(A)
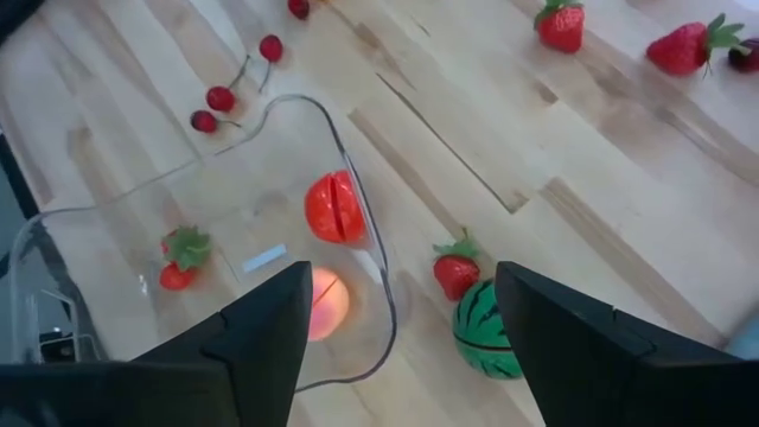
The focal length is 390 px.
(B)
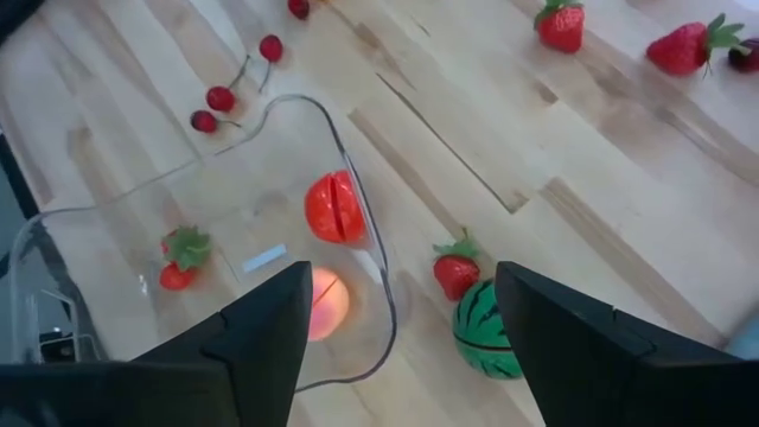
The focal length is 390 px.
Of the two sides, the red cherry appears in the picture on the left.
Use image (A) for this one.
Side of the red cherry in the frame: left.
